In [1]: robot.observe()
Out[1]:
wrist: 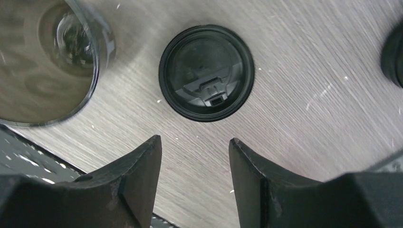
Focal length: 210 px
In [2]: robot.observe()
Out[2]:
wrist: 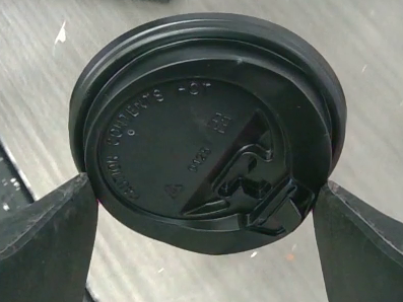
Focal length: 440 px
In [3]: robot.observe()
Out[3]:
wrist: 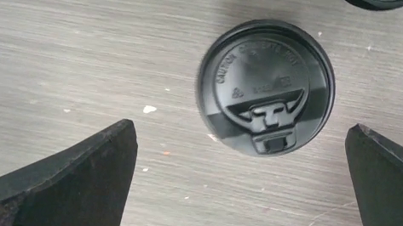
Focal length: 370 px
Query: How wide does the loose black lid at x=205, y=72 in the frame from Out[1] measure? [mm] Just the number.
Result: 97
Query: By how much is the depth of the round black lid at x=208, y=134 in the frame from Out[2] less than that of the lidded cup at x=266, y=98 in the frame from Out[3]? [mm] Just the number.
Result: 101
